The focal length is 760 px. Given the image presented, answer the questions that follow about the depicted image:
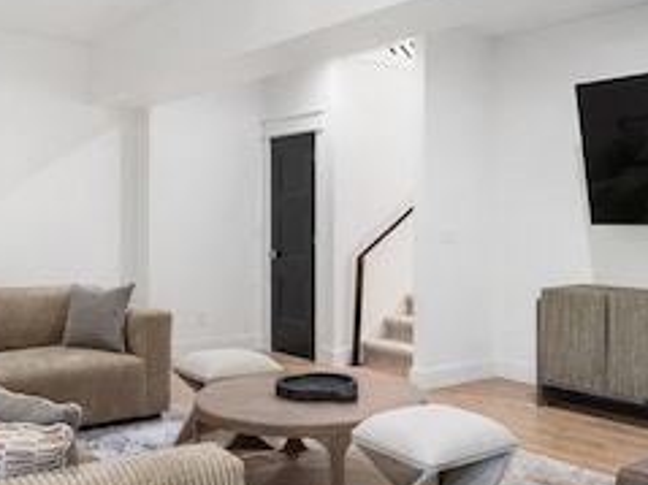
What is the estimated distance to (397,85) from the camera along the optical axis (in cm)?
693

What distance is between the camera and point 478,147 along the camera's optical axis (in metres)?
5.62

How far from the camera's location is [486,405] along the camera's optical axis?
4.86m

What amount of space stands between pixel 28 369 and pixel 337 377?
188 centimetres

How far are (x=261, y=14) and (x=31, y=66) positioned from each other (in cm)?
276

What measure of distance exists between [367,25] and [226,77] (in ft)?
5.65

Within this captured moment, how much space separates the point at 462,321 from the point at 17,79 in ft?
13.2

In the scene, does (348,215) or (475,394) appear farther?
(348,215)

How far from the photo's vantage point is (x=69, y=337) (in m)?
4.88

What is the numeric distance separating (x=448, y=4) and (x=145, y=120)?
389 centimetres

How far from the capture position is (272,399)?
323 cm

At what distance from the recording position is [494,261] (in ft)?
18.7

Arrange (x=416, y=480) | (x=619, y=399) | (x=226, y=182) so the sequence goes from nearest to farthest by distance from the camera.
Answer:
(x=416, y=480) < (x=619, y=399) < (x=226, y=182)

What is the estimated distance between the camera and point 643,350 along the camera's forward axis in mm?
4300

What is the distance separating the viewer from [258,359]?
3967mm

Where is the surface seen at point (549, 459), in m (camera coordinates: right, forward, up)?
(1.15, 3.75, -1.10)

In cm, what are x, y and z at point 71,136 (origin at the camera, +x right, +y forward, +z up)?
(-209, 659, 89)

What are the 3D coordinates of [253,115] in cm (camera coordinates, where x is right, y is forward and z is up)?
(-65, 735, 123)

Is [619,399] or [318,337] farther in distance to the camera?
[318,337]

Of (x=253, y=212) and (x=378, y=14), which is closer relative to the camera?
(x=378, y=14)

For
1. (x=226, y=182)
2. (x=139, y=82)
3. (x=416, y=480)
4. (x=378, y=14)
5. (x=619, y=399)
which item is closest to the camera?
(x=416, y=480)

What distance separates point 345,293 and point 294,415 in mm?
3713

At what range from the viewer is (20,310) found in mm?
4998
